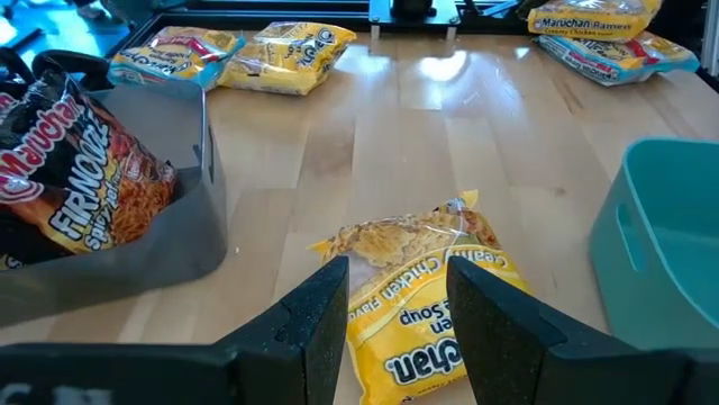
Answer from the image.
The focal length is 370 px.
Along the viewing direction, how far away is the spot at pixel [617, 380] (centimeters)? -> 4.3
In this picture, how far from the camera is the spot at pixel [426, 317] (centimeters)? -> 20.4
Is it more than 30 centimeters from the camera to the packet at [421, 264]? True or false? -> False
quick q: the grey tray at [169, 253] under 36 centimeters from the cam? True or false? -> True
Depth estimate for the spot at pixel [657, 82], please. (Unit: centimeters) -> 43.3
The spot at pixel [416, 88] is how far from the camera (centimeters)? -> 42.5
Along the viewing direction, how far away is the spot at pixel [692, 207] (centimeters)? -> 26.4
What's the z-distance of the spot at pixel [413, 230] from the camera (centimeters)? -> 24.0
